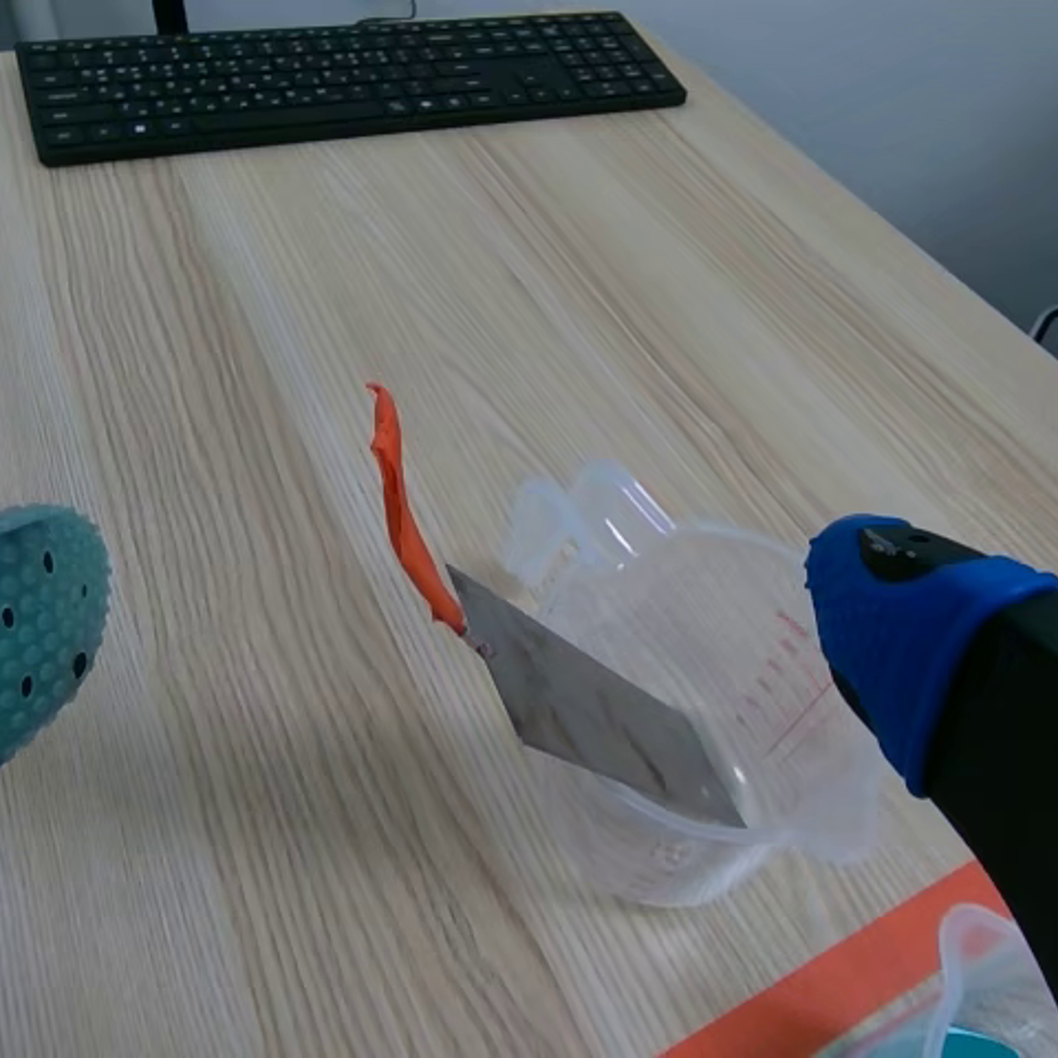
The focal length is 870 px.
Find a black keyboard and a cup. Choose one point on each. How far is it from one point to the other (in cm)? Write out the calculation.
Black keyboard: at (351, 76), depth ~ 55.2 cm
Cup: at (713, 715), depth ~ 28.4 cm
Offset in the image plane ~ 39.5 cm
Depth offset = 55.2 - 28.4 = 26.8 cm
Distance = sqrt(offset in the image plane**2 + depth offset**2) = sqrt(39.5**2 + 26.8**2) = 47.7 cm
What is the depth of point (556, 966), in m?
0.252
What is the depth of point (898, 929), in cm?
27.0
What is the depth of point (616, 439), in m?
0.394
